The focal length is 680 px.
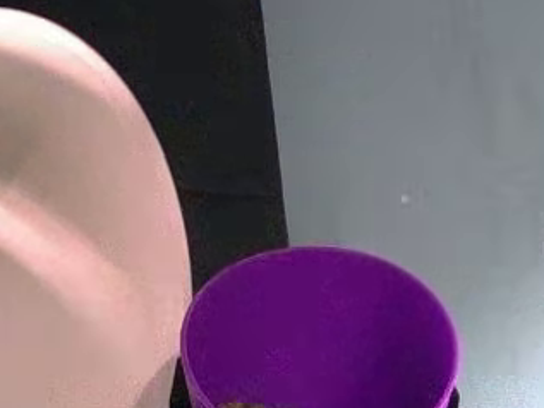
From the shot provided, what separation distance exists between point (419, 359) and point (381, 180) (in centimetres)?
66.6

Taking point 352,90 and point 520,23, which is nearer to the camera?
point 520,23

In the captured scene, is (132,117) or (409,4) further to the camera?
(409,4)

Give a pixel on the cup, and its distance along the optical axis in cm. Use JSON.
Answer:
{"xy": [318, 362], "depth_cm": 17.2}

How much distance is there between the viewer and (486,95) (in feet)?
2.525

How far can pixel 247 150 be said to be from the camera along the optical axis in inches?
19.03

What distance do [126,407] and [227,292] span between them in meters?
0.073

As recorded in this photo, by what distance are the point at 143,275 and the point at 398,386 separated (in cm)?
9.7

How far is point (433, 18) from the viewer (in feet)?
2.600

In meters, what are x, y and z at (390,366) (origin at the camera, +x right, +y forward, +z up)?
(0.028, 0.165, -0.038)

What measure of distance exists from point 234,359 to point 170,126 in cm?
24.2

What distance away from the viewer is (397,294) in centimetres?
15.9

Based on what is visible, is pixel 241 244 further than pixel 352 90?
No

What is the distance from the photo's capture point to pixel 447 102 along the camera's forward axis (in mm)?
785

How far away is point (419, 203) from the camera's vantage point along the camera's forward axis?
2.615 ft

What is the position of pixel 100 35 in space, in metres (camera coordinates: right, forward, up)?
(-0.086, 0.332, 0.085)

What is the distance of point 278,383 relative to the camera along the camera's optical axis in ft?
0.567

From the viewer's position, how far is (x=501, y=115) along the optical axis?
76.3 cm
